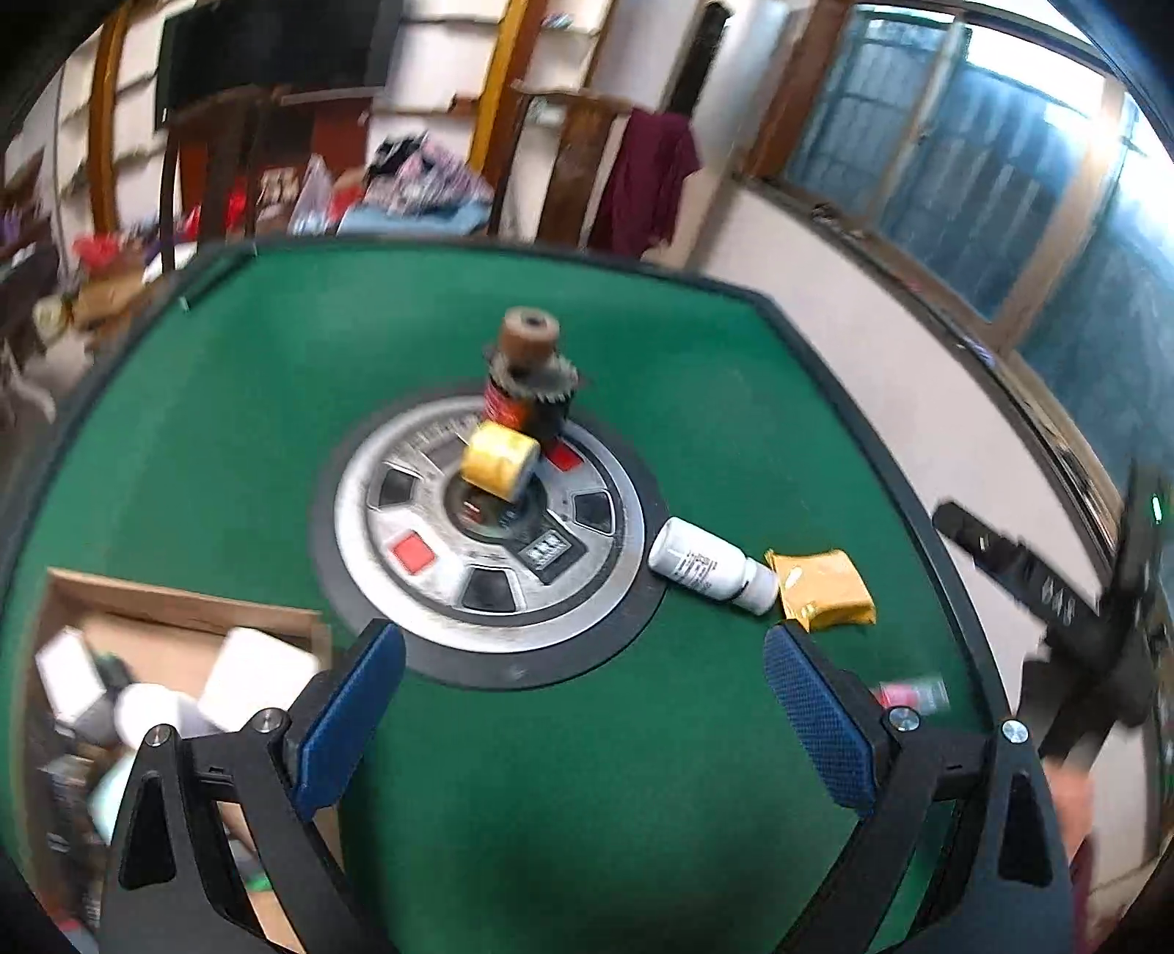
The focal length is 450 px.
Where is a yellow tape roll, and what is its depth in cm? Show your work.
Pixel: (499, 461)
Edge pixels: (485, 490), (512, 430)
Span in pixels = √((512 - 485)² + (490 - 430)²) = 66 px
Actual span ≈ 3.8 cm
Distance from the camera = focal length × actual span / span in pixels = 450 × 3.8 / 66 = 25.9 cm
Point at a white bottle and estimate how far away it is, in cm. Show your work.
Pixel: (687, 555)
Edge pixels: (703, 594), (728, 542)
Span in pixels = √((728 - 703)² + (594 - 542)²) = 58 px
Actual span ≈ 3.3 cm
Distance from the camera = focal length × actual span / span in pixels = 450 × 3.3 / 58 = 25.6 cm
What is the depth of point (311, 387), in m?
0.291
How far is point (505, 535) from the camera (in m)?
0.257
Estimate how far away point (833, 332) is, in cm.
125.3
